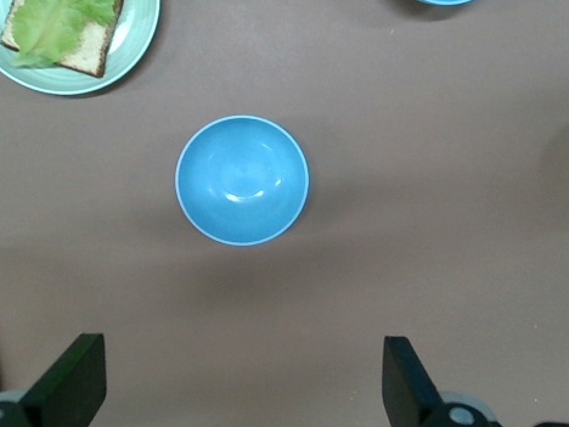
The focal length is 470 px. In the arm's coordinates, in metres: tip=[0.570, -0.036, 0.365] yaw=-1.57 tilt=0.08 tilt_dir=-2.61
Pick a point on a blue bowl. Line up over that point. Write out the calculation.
Blue bowl: pixel (242, 181)
Spot straight below the gripper: (253, 175)
Gap right in the picture ≈ -0.012 m
Gap up in the picture ≈ -0.006 m
Picture right, in the arm's axes = (cos(yaw), sin(yaw)) = (cos(-1.57), sin(-1.57)) = (0.001, -1.000)
Picture up, in the arm's axes = (-sin(yaw), cos(yaw)) = (1.000, 0.001)
Move = gap right × picture right + gap up × picture up = -0.012 × (0.001, -1.000) + (-0.006) × (1.000, 0.001) = (-0.006, 0.012) m
Target = tip + move = (0.570, -0.036) + (-0.006, 0.012) = (0.564, -0.024) m
Length of the move = √((-0.006)² + 0.012²) = 0.013 m
Lined up already (within 0.02 m)? 0.013 < 0.02, so yes
